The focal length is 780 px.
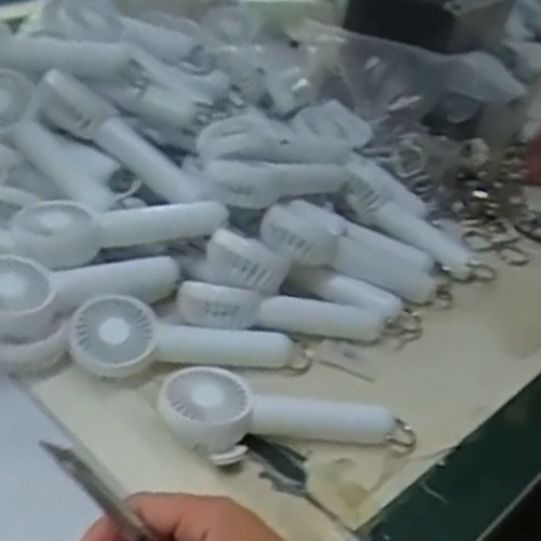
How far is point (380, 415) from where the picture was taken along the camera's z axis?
0.505 metres

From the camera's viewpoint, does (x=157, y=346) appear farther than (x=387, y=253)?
No

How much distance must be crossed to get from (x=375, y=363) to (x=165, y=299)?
0.527ft

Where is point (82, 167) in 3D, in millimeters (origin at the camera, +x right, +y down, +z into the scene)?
(-137, -74, 578)

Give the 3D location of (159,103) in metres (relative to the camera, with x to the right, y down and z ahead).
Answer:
(-0.088, -0.132, 0.631)

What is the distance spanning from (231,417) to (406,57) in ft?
1.460

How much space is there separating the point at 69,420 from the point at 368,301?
24.0 cm

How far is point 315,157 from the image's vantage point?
67.2 cm

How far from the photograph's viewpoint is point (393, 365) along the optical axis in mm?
565

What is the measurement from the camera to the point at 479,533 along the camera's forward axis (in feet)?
1.523

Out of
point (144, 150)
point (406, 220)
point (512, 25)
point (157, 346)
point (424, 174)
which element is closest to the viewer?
point (157, 346)

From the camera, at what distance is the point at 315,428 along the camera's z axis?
0.493 meters

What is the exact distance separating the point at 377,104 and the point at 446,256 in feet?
0.689

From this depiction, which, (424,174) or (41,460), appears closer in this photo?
(41,460)

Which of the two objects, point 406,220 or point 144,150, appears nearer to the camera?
point 144,150

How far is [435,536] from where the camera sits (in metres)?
0.458

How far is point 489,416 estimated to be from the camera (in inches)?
21.15

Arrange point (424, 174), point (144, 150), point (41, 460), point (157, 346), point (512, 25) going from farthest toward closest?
point (512, 25)
point (424, 174)
point (144, 150)
point (157, 346)
point (41, 460)

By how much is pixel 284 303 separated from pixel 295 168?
0.136m

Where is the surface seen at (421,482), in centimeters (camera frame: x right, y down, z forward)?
(9.5, 13.2, 48.3)

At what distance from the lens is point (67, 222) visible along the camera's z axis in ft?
1.757

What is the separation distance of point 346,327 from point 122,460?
0.194 metres

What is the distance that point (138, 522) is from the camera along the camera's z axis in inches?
14.73
